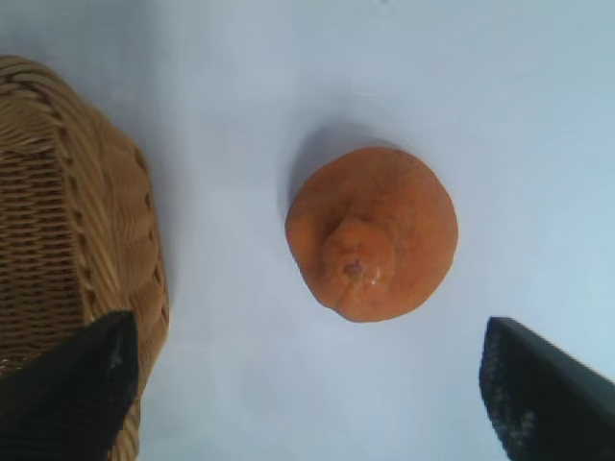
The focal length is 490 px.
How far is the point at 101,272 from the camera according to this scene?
19.0cm

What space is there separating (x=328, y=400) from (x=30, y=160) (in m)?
0.219

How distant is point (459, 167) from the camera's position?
229mm

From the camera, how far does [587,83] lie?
0.698 feet

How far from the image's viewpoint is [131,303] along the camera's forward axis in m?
0.206

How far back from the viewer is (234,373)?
27.8cm

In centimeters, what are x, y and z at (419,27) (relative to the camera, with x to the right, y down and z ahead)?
(4.5, -8.8, 22.0)

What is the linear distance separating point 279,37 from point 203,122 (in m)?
0.057

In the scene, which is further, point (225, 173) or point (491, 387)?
point (225, 173)

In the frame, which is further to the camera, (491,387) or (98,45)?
(98,45)

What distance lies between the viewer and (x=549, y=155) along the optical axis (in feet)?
0.725

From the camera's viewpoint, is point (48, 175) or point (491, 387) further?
point (48, 175)

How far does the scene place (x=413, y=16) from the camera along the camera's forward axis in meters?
0.220

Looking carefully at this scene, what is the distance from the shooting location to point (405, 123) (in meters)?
0.229

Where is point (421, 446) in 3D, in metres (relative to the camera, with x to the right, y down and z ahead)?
(0.055, 0.122, 0.265)

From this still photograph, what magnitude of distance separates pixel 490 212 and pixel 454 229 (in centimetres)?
1.9

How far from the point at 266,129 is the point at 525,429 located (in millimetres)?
180

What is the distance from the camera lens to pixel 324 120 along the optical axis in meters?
0.235

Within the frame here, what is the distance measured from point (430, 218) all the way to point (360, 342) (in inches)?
3.29

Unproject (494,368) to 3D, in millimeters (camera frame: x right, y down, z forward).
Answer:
(41, 34, 114)

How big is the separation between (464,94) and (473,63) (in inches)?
0.54
